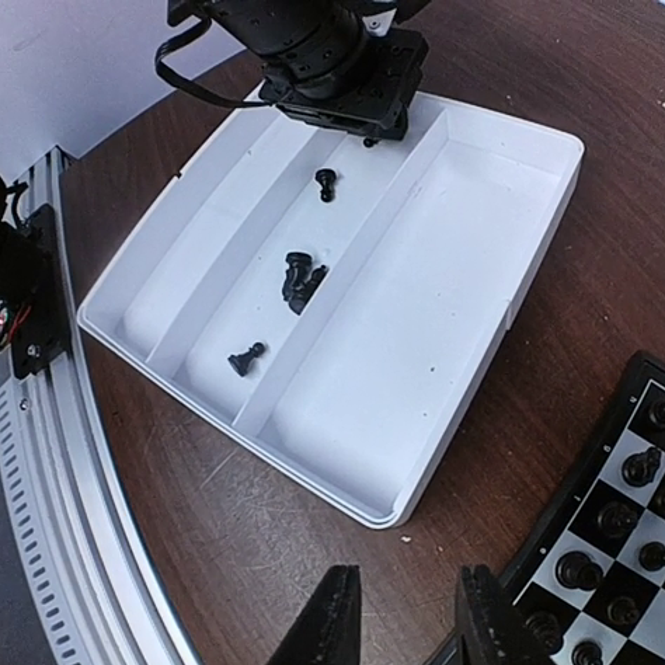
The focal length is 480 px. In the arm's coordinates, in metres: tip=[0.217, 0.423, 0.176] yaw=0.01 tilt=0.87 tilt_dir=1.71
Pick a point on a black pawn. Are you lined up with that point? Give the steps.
Black pawn: at (640, 466)
Where the gripper would land if lowered straight down: (452, 561)
Error right in the image ≈ 0.099 m
Error up in the image ≈ 0.040 m
Image right, in the arm's axes = (cos(yaw), sin(yaw)) = (cos(0.01), sin(0.01)) = (1.000, 0.010)
Image up, in the arm's axes = (-sin(yaw), cos(yaw)) = (-0.010, 1.000)
Move = error right × image right + error up × image up = 0.099 × (1.000, 0.010) + 0.040 × (-0.010, 1.000) = (0.099, 0.041) m
Goal = tip + move = (0.217, 0.423) + (0.099, 0.041) = (0.316, 0.464) m
Length of the move = √(0.099² + 0.041²) = 0.107 m
Lined up (within 0.02 m)? 0.107 ≥ 0.02, so no
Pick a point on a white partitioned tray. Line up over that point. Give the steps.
White partitioned tray: at (435, 232)
Where the gripper would land if lowered straight down: (452, 561)
Error right in the image ≈ -0.001 m
Error up in the image ≈ 0.206 m
Image right, in the arm's axes = (cos(yaw), sin(yaw)) = (cos(0.01), sin(0.01)) = (1.000, 0.010)
Image up, in the arm's axes = (-sin(yaw), cos(yaw)) = (-0.010, 1.000)
Move = error right × image right + error up × image up = -0.001 × (1.000, 0.010) + 0.206 × (-0.010, 1.000) = (-0.003, 0.206) m
Goal = tip + move = (0.217, 0.423) + (-0.003, 0.206) = (0.214, 0.629) m
Length of the move = √((-0.003)² + 0.206²) = 0.206 m
Already lined up (within 0.02 m)? 0.206 ≥ 0.02, so no
